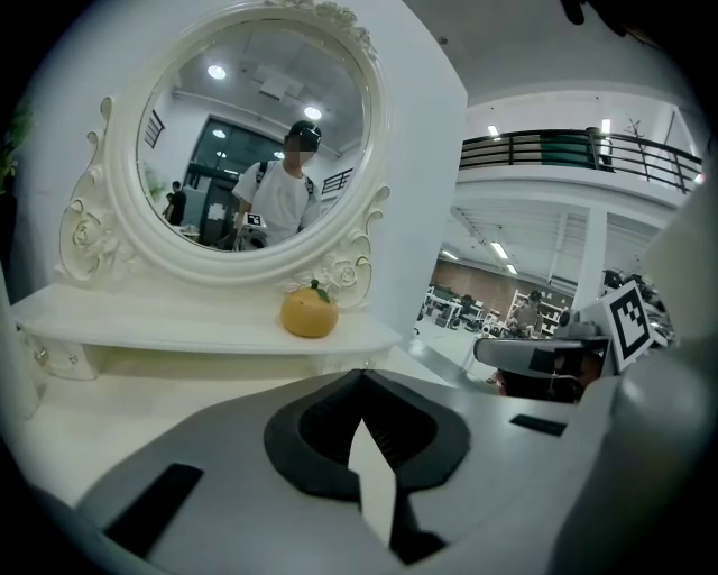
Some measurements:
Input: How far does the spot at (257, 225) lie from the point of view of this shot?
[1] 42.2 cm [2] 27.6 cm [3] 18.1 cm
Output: [2]
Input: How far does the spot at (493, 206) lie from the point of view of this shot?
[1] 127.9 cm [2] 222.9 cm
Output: [2]
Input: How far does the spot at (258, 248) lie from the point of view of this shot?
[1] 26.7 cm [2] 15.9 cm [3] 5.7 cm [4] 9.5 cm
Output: [1]
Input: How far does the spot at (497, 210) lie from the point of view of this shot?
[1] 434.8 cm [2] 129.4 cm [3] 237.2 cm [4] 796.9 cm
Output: [3]
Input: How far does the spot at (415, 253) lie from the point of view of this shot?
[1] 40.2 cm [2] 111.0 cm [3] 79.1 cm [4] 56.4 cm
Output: [4]
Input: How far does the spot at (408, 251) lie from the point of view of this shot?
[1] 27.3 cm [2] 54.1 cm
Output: [2]
